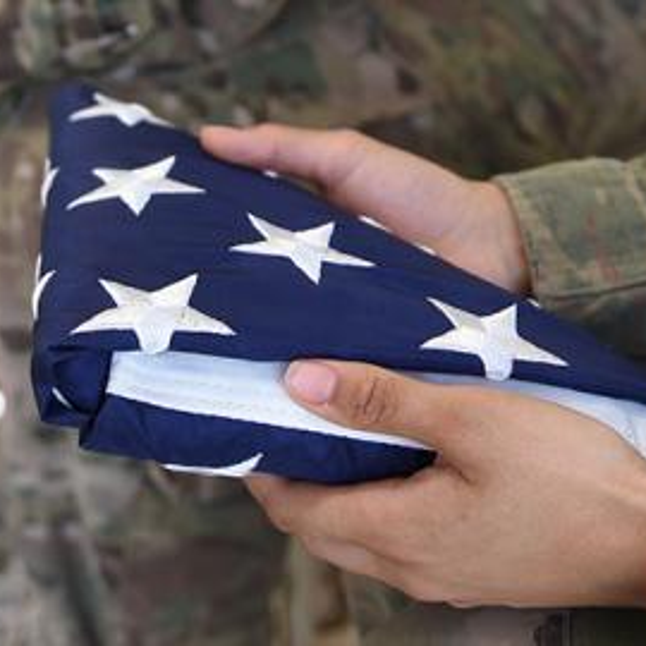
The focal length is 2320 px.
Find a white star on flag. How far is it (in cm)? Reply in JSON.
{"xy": [154, 314], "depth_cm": 102.3}
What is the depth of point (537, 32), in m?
1.386
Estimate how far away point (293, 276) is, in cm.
107.3
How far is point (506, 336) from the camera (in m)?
1.074
